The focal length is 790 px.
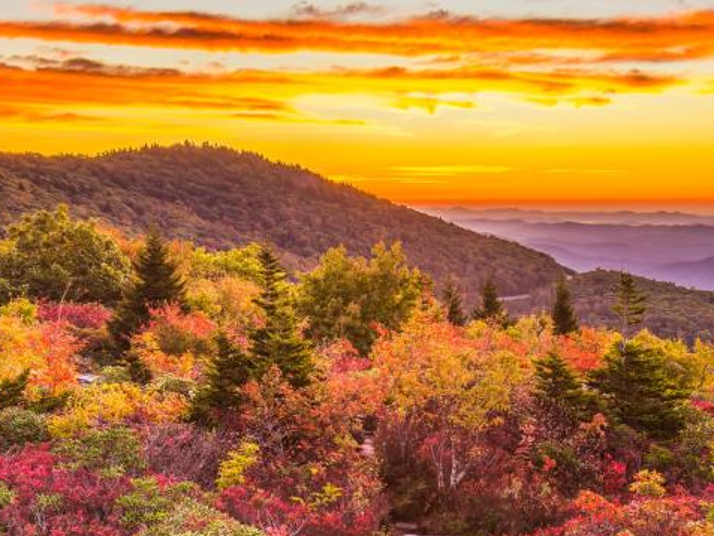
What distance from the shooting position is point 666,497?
772 inches

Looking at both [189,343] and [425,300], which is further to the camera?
[425,300]

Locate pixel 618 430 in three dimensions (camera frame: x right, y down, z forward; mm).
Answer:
(7916, 4969, 23699)

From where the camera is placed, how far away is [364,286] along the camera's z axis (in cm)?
4155

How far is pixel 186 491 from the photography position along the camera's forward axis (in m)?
16.1

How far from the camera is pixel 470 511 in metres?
20.3

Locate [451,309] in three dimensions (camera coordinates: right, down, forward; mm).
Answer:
(7147, 3350, 60564)

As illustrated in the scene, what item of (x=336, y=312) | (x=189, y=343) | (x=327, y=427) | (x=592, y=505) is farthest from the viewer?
(x=336, y=312)

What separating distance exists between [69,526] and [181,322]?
814 inches

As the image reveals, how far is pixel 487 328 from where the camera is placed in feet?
109

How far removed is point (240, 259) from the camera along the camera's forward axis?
57.1 meters

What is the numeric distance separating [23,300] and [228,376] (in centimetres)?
1854

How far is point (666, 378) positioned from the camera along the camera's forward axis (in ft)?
79.6

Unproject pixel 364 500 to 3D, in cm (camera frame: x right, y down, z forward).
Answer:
(19, 568, 1869)

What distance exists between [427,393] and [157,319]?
1590cm

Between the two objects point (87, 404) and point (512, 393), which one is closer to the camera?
point (87, 404)

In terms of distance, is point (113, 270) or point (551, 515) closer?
point (551, 515)

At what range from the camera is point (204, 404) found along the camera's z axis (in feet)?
72.6

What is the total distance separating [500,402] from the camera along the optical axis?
77.9 feet

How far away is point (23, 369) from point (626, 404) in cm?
1794

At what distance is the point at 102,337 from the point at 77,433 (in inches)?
738

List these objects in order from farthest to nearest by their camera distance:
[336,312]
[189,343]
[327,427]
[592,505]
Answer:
[336,312]
[189,343]
[327,427]
[592,505]

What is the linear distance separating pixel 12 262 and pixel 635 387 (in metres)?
34.3
